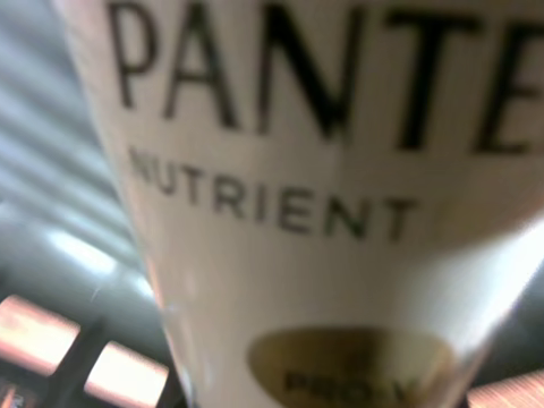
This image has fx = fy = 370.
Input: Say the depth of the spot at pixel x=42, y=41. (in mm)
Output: 86
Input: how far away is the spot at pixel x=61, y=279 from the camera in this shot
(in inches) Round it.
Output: 5
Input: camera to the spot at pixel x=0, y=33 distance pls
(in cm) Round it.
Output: 9
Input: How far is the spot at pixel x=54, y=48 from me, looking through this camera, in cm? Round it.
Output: 9
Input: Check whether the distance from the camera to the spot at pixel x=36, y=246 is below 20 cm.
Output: Yes
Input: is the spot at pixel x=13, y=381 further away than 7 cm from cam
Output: Yes
